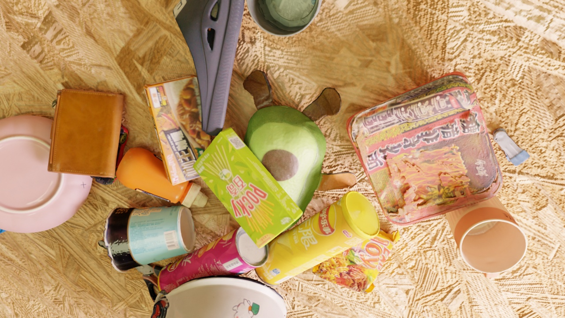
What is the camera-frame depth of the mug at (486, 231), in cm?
57.8
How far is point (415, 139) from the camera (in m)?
0.519
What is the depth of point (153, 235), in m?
0.624
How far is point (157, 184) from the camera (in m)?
0.625
